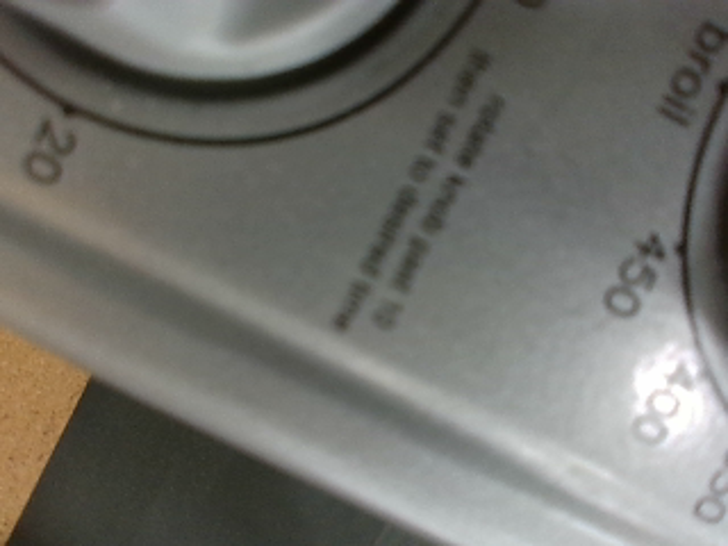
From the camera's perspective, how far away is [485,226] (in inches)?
1.95

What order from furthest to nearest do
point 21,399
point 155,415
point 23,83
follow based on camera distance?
point 155,415, point 21,399, point 23,83

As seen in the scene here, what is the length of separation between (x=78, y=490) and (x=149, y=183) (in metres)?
0.43

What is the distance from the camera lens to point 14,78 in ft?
0.16

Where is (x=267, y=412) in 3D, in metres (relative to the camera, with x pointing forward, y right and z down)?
(0.051, -0.008, 0.010)

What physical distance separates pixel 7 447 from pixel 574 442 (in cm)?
37.4

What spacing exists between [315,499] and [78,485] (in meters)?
0.15

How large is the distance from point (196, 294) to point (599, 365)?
3.0 cm

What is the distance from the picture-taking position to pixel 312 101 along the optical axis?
0.05m

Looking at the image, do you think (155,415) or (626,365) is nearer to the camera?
(626,365)

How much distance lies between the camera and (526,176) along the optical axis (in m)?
0.05

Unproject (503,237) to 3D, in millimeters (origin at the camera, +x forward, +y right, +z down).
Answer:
(50, 9, -2)

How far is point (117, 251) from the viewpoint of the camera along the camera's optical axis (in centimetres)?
4.9

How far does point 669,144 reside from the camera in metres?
0.05

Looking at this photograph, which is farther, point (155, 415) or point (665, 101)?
point (155, 415)

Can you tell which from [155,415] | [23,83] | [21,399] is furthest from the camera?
[155,415]

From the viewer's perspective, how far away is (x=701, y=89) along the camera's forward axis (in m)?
0.05

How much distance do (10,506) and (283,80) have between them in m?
0.43

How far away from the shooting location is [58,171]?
0.160ft

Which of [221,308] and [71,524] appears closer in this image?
[221,308]

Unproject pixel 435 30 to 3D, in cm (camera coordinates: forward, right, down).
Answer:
(4.8, 0.4, -1.7)

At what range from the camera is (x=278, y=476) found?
412 millimetres
